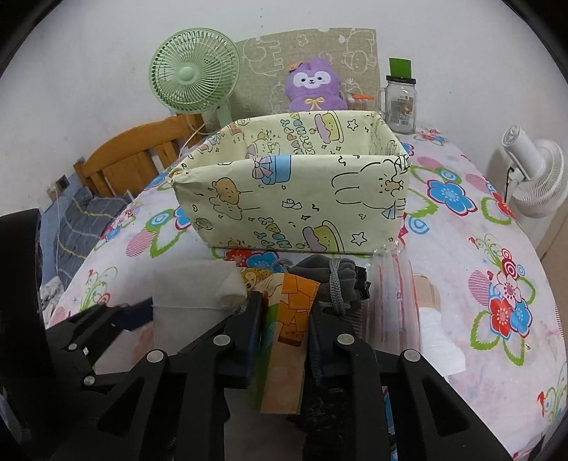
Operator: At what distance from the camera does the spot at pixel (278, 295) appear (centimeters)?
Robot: It's roughly 10.1 centimeters from the lens.
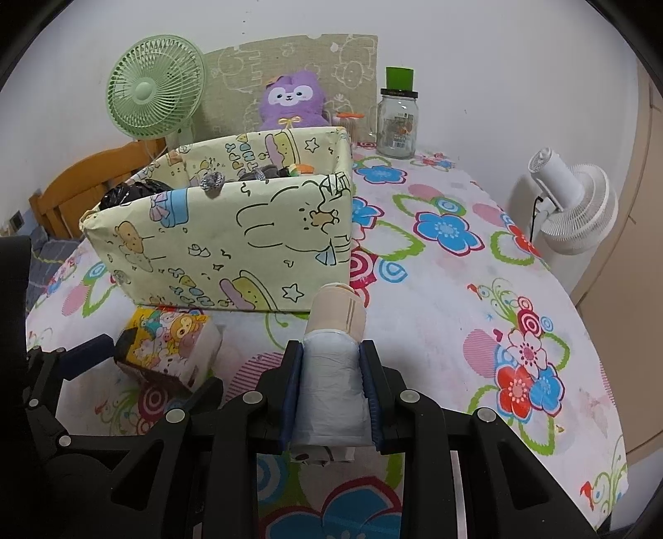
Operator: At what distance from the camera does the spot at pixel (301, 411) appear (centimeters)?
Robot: It's roughly 8.9 centimeters from the lens.
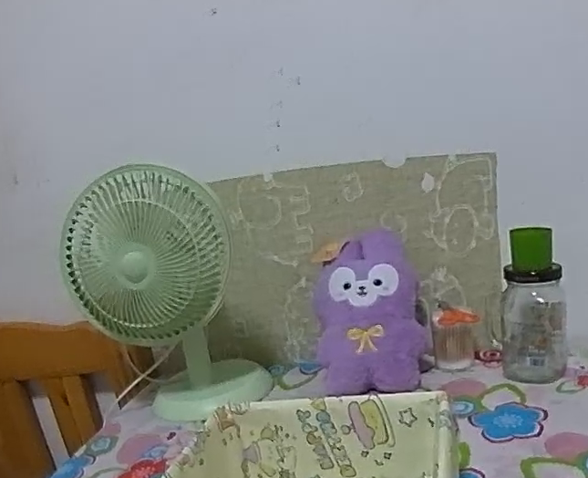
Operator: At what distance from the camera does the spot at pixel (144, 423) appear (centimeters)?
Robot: It's roughly 70.5 centimeters from the lens.
